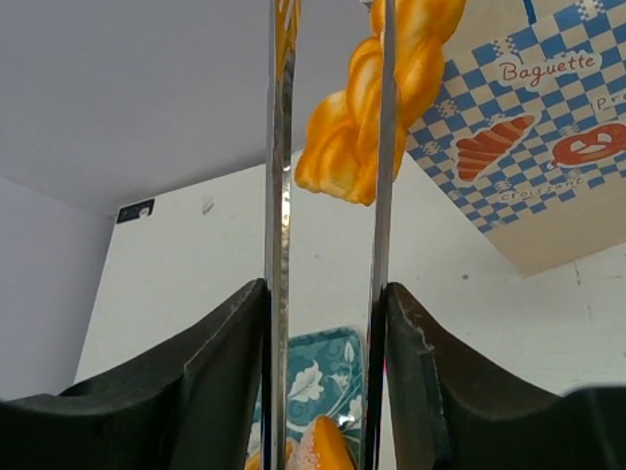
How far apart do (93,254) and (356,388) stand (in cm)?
68.9

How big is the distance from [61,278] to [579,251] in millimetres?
887

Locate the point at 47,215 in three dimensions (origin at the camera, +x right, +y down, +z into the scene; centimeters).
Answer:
(-48.8, -3.6, 100.0)

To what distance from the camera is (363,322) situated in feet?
1.992

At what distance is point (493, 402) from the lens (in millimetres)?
66

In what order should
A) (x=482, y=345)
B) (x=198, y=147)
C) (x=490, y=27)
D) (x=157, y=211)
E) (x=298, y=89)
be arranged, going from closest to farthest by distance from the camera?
(x=490, y=27), (x=482, y=345), (x=298, y=89), (x=198, y=147), (x=157, y=211)

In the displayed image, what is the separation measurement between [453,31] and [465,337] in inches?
12.83

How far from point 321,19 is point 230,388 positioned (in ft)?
1.722

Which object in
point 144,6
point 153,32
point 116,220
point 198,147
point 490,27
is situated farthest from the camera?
point 116,220

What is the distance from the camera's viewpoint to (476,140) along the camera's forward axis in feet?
1.127

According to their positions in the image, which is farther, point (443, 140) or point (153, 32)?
point (153, 32)

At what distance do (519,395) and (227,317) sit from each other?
0.204ft

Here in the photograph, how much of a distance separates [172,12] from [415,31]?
0.373m

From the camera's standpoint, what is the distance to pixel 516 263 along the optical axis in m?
0.488

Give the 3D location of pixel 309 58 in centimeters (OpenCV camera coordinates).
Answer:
(-0.3, -20.6, 61.4)

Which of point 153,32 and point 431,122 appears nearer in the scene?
point 431,122

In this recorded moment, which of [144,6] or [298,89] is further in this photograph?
[298,89]

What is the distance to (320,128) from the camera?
0.323 m

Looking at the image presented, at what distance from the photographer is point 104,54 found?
64.5 cm

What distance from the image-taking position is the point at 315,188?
1.014 ft

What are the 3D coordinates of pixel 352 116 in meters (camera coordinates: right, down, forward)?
(0.023, -0.069, 0.304)

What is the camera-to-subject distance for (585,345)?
1.485 feet

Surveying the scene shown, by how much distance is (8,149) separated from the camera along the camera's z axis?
34.29 inches
